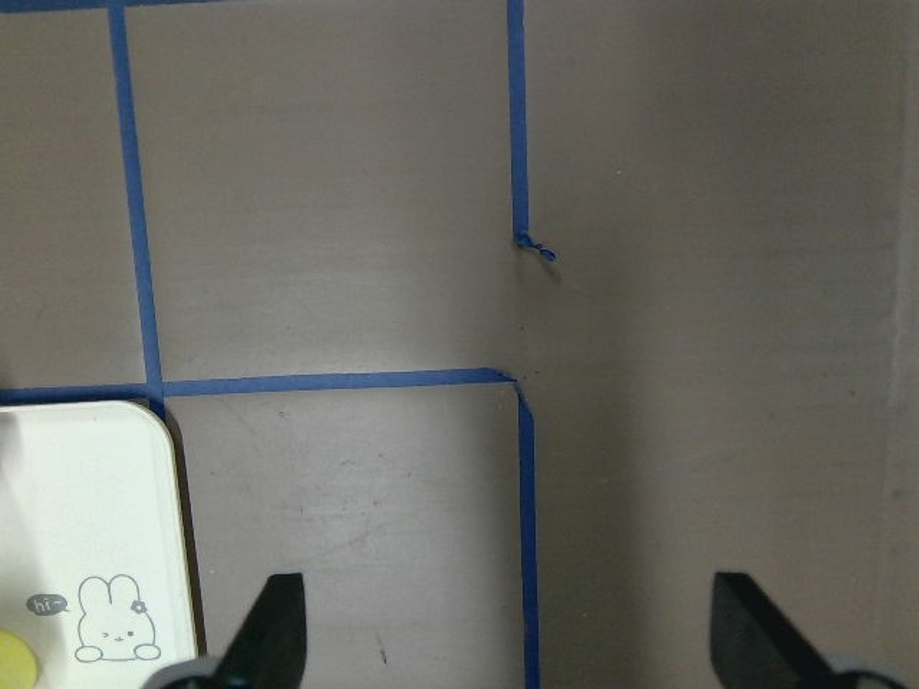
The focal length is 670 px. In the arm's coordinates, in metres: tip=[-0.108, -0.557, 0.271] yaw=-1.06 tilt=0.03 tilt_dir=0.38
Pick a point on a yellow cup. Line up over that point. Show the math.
Yellow cup: at (17, 659)
Where the gripper would land: (484, 401)
Error right in the image ≈ -0.315 m
Error up in the image ≈ -0.166 m
Image right, in the arm's axes = (cos(yaw), sin(yaw)) = (cos(-1.06), sin(-1.06)) = (0.489, -0.872)
Image up, in the arm's axes = (-sin(yaw), cos(yaw)) = (0.872, 0.489)
Move = error right × image right + error up × image up = -0.315 × (0.489, -0.872) + (-0.166) × (0.872, 0.489) = (-0.299, 0.194) m
Target = tip + move = (-0.108, -0.557) + (-0.299, 0.194) = (-0.407, -0.363) m
Distance to move = √((-0.299)² + 0.194²) = 0.356 m
Lined up before the move (within 0.02 m)? 0.356 ≥ 0.02, so no
